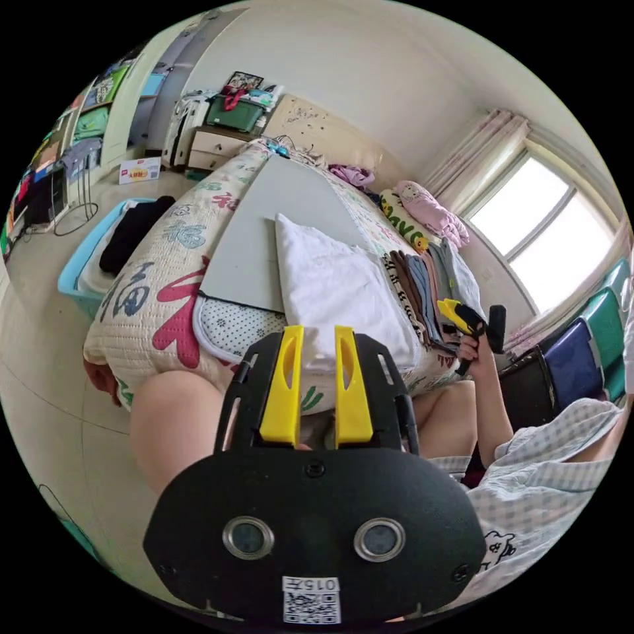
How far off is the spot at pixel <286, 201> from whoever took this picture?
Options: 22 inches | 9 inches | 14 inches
22 inches
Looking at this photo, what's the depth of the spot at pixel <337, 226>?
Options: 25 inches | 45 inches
25 inches
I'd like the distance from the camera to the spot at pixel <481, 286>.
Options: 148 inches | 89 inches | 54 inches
54 inches
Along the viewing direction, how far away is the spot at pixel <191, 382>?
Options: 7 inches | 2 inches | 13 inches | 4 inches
7 inches
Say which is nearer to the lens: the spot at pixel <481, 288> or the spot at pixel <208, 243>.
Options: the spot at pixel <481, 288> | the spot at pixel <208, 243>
the spot at pixel <208, 243>
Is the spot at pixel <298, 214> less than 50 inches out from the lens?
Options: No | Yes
Yes
